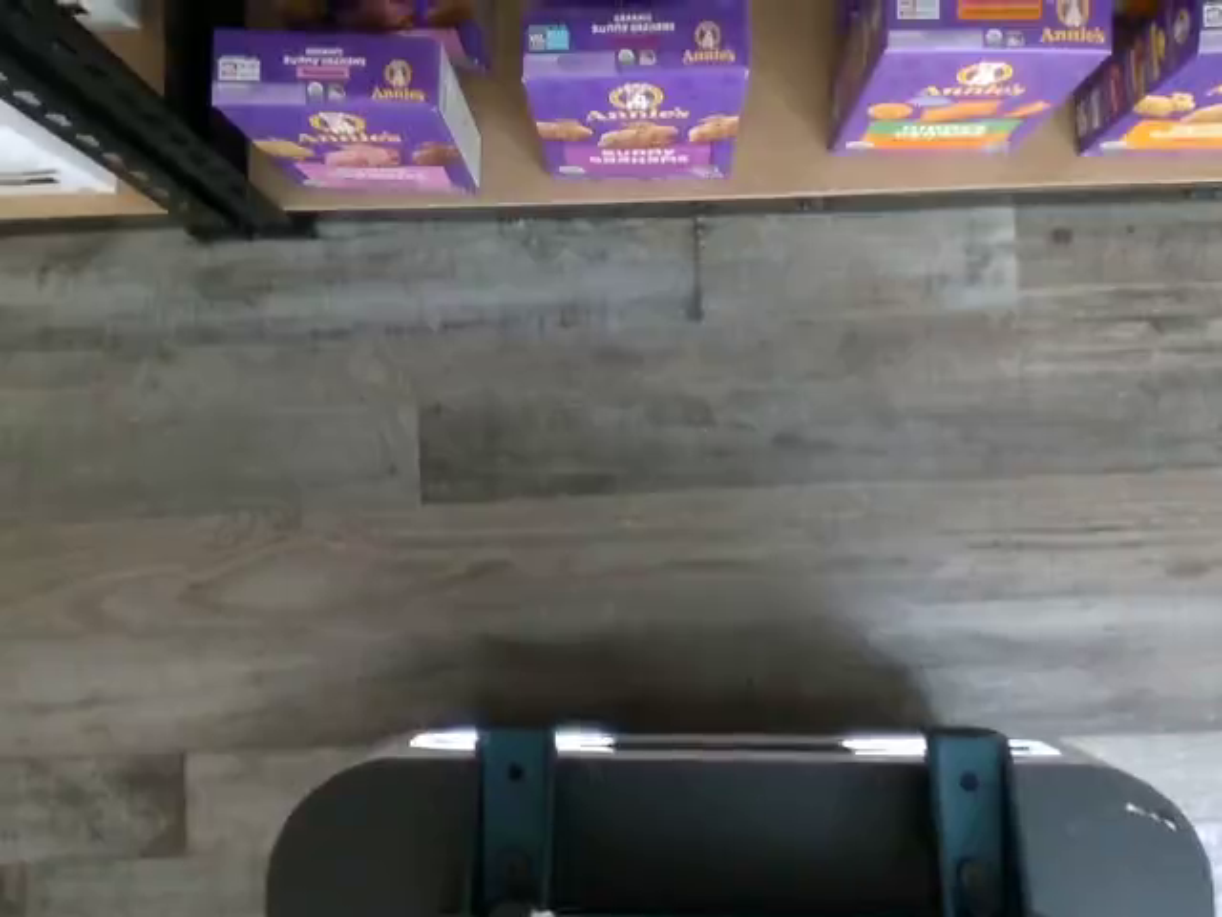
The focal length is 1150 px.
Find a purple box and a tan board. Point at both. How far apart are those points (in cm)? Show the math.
Purple box: at (358, 113), depth ≈ 71.7 cm
Tan board: at (787, 161), depth ≈ 89.7 cm
Difference across the image ≈ 29.2 cm
Depth difference = 89.7 - 71.7 = 18.0 cm
Straight-line distance = √(difference across the image² + depth difference²) = √(29.2² + 18.0²) = 34.3 cm
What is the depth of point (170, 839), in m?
0.95
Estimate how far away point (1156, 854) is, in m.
0.61
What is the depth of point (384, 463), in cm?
96.3
